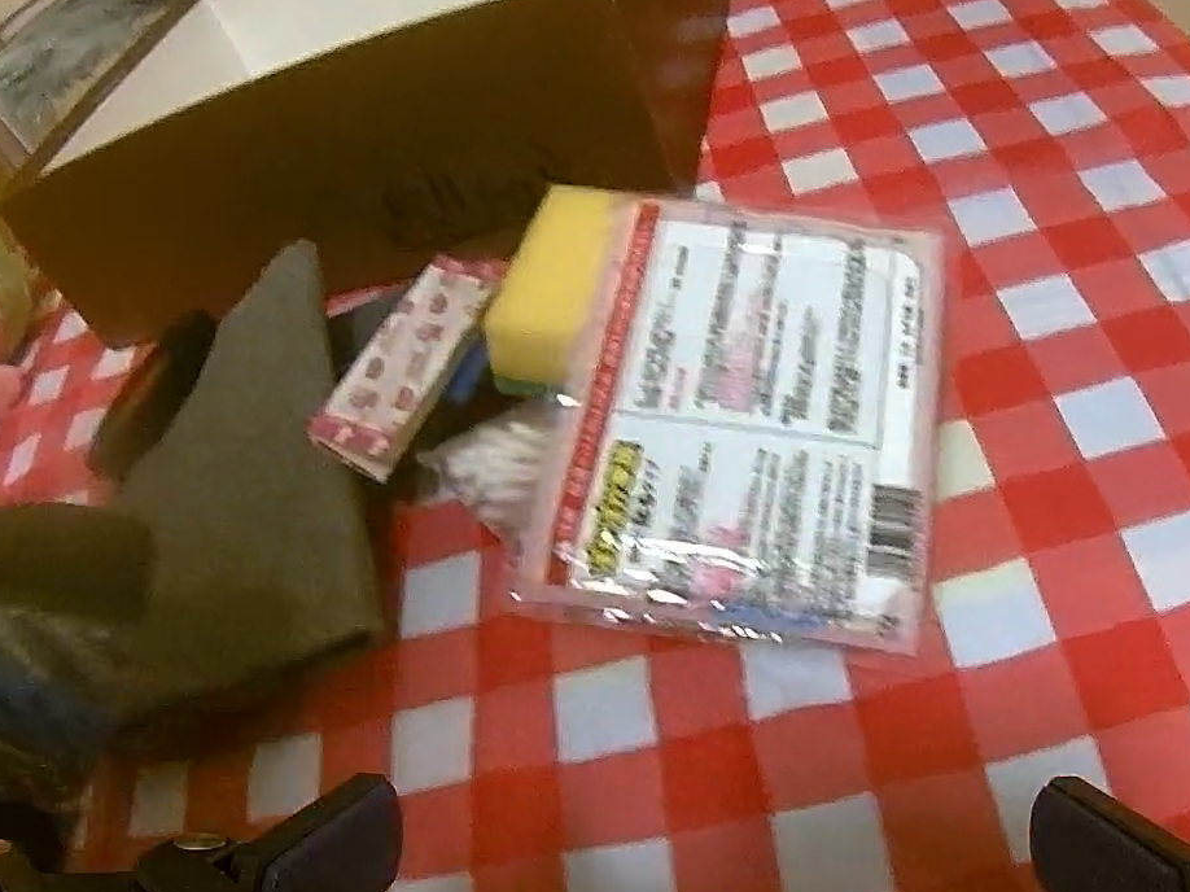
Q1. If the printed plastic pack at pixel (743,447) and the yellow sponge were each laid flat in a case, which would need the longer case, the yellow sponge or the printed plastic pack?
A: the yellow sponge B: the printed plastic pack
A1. B

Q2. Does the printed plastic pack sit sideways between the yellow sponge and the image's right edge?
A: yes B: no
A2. A

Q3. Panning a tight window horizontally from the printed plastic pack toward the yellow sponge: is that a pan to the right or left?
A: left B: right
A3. A

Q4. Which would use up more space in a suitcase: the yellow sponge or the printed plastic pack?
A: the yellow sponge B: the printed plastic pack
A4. B

